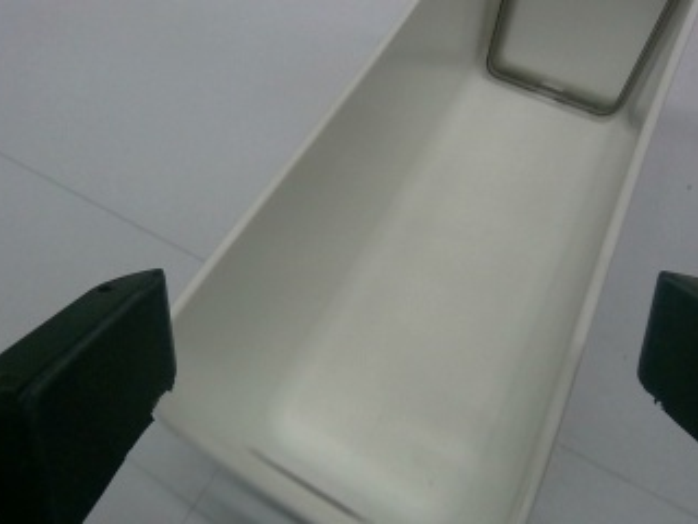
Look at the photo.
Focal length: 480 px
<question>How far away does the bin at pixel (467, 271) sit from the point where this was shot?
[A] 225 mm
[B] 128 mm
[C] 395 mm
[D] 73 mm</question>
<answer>A</answer>
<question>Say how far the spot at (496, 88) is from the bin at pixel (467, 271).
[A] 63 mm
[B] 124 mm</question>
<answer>B</answer>
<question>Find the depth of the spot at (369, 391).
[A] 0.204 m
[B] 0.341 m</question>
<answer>A</answer>
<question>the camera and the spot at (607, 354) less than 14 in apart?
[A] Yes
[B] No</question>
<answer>A</answer>
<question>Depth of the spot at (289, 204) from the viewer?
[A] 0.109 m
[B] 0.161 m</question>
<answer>B</answer>
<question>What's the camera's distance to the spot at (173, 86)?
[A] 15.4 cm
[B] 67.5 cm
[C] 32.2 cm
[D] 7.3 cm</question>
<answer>C</answer>
